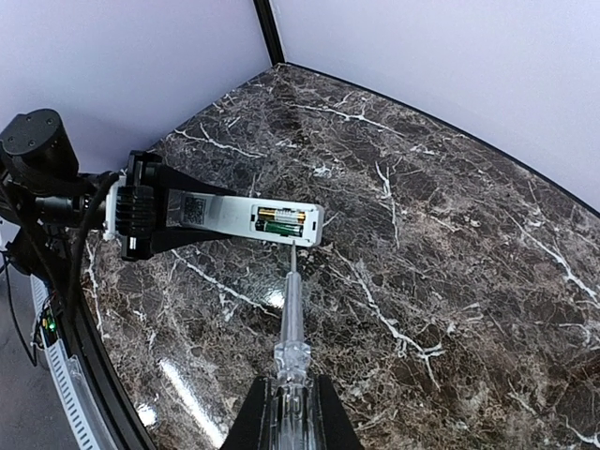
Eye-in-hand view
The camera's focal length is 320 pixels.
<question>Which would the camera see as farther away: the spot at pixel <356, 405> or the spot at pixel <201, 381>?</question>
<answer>the spot at pixel <201, 381></answer>
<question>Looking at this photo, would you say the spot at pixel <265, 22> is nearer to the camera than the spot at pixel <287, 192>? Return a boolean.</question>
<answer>false</answer>
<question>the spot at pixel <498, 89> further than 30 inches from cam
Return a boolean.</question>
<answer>false</answer>
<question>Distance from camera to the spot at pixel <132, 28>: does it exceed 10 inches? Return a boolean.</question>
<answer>true</answer>
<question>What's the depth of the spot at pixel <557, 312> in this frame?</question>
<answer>around 12.4 inches</answer>
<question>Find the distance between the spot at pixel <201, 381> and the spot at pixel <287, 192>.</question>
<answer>around 12.5 inches</answer>
